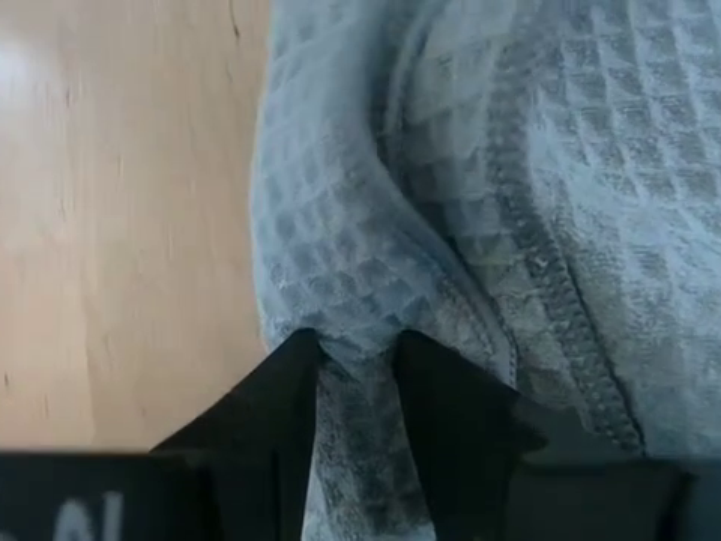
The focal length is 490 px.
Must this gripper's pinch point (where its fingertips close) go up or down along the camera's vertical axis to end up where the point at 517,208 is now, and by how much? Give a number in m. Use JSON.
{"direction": "up", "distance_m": 0.032}

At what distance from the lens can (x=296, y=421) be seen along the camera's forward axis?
0.07 meters

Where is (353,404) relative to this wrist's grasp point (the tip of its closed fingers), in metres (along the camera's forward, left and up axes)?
(0.000, 0.002, -0.011)

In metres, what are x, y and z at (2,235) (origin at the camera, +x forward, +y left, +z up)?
(0.152, 0.119, 0.012)

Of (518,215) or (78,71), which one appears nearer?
(518,215)

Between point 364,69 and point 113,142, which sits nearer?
point 364,69

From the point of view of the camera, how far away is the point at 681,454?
0.10m

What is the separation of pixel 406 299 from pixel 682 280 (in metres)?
0.05

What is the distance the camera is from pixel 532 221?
0.355 feet

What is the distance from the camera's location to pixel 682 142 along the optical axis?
0.11 meters

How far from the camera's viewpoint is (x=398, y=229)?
0.356 ft

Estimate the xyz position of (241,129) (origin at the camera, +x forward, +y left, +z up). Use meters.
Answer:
(0.132, 0.033, 0.039)

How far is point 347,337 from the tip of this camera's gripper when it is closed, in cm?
0.5

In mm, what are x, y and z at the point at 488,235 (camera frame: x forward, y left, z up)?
(110, -28, 8)

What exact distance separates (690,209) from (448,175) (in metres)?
0.05

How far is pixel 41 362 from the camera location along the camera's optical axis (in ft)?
0.47

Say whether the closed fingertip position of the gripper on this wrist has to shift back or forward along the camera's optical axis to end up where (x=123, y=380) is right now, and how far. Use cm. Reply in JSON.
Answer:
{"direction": "forward", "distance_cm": 2.4}

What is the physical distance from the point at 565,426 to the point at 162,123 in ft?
0.42

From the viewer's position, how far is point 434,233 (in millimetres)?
111

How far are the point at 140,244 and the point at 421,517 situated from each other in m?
0.10

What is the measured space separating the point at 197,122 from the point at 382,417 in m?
0.10

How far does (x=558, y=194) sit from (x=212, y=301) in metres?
0.09

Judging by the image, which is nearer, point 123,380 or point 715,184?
point 715,184

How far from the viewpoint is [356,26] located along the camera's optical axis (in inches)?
4.53

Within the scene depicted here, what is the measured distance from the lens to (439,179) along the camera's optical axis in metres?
0.11
